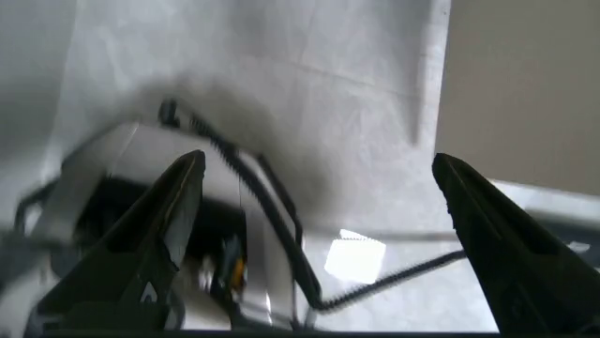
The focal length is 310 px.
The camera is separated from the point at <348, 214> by 755 mm.
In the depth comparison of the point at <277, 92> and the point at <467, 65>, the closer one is the point at <467, 65>.
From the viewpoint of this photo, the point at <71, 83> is 753 mm away.
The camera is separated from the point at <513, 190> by 718 mm.
